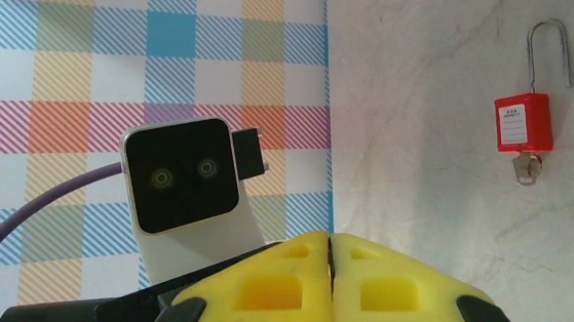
With col = int(2 * x / width), which index would the red padlock get, column 1 or column 0?
column 1
Seen from the wrist camera, if the gripper carried a box over to the red padlock, which way would the gripper move, left or right?
right
